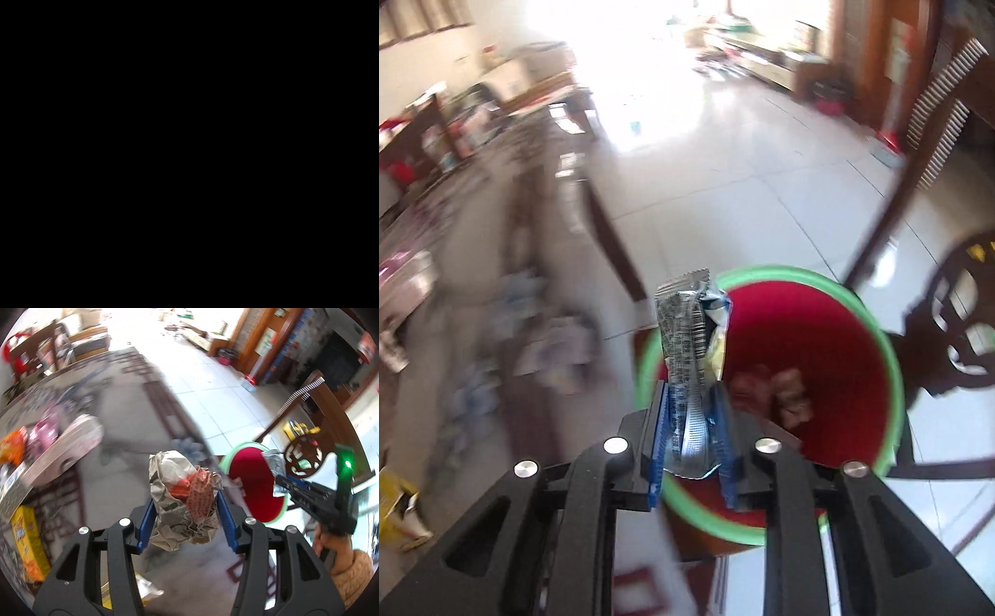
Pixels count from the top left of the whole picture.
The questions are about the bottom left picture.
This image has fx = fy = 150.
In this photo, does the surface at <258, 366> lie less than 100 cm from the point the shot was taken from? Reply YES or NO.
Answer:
NO
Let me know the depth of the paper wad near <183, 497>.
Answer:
9.4 cm
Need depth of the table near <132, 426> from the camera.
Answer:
25.6 cm
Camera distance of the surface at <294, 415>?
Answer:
185.3 cm
